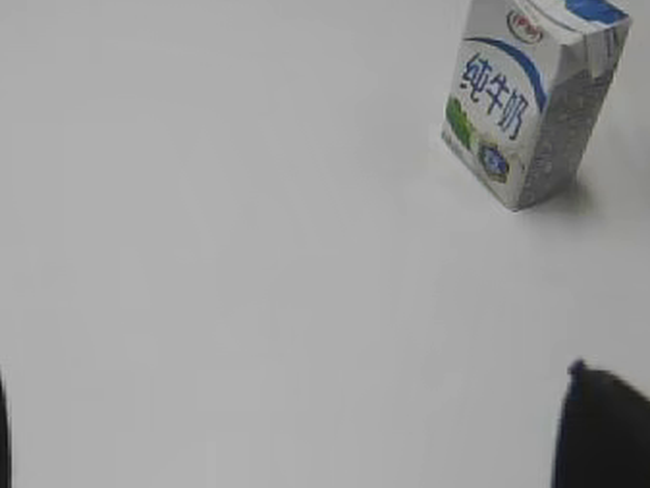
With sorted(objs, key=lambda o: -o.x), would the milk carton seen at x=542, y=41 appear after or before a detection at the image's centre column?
before
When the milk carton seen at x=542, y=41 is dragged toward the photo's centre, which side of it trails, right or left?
right
